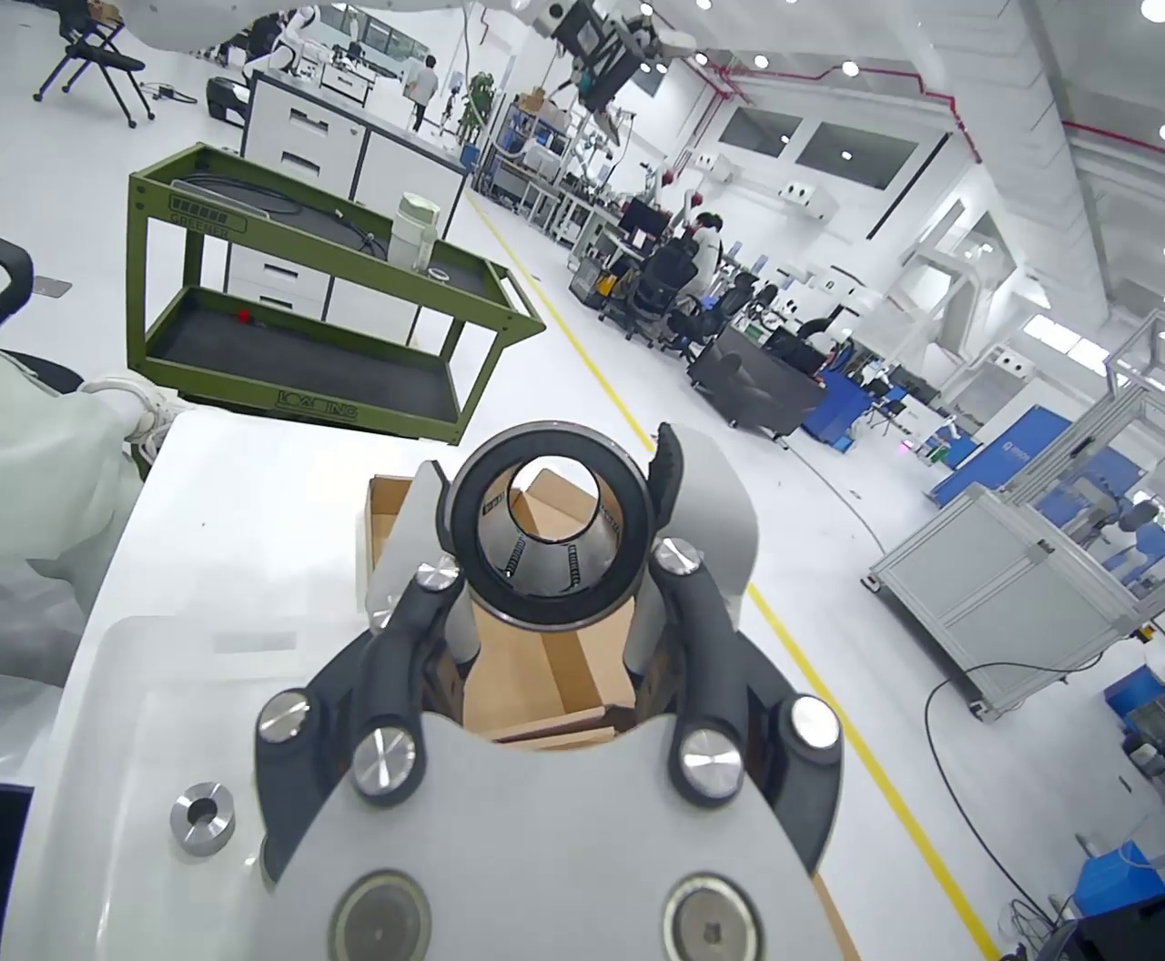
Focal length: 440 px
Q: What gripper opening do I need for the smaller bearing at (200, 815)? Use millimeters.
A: 41 mm.
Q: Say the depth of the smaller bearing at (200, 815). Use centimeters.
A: 27.7 cm.
